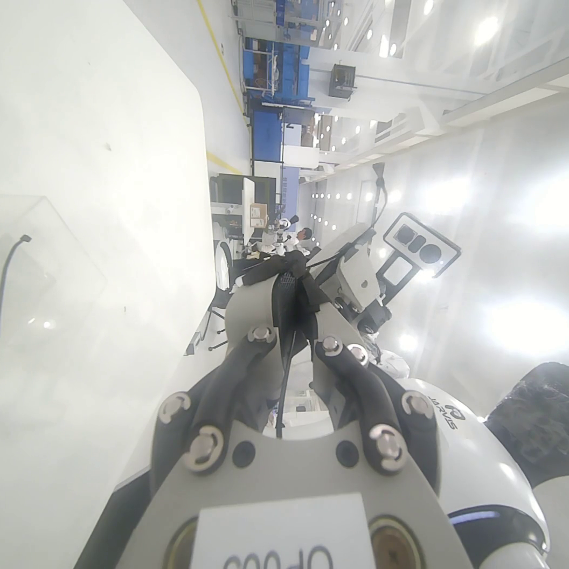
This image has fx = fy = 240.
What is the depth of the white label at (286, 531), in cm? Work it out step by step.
Physical span: about 3.5 cm
Endpoints: (196, 531), (368, 531)
Span in the image = 368 - 196 = 172 px
Depth = focal length * physical span / span in the image = 240 * 3.5 / 172 = 4.9 cm
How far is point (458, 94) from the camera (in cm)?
420.5
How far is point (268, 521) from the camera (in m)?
0.05
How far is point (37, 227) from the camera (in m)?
0.21
